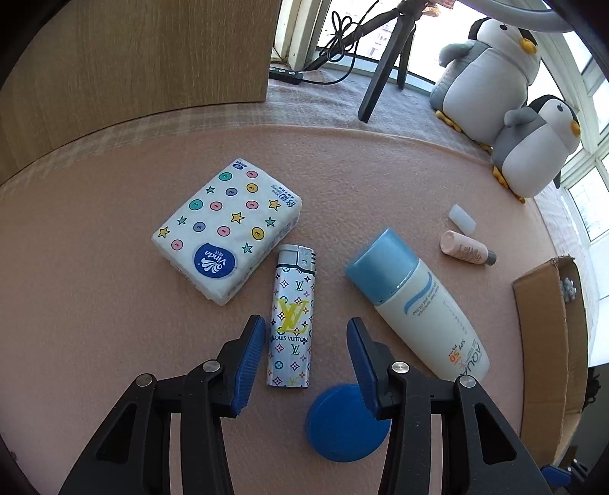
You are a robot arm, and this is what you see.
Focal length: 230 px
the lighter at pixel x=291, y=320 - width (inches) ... 0.9
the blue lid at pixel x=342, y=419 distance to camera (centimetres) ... 10.5
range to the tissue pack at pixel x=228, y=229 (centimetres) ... 11.5
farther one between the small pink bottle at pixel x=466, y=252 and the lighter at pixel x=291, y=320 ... small pink bottle
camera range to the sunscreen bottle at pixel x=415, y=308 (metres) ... 0.123
